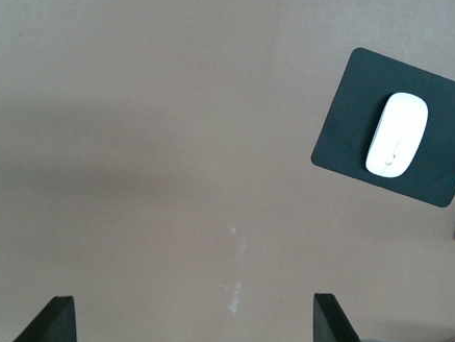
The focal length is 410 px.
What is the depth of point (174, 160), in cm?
54.8
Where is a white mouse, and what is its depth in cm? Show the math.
Location: (400, 129)
Edge pixels: (383, 177), (413, 94)
Apparent span = √((413 - 383)² + (177 - 94)²) = 88 px
True span ≈ 11.2 cm
Depth = focal length · true span / apparent span = 410 · 11.2 / 88 = 52.2 cm
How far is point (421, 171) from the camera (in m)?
0.548
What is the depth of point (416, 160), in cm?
54.4
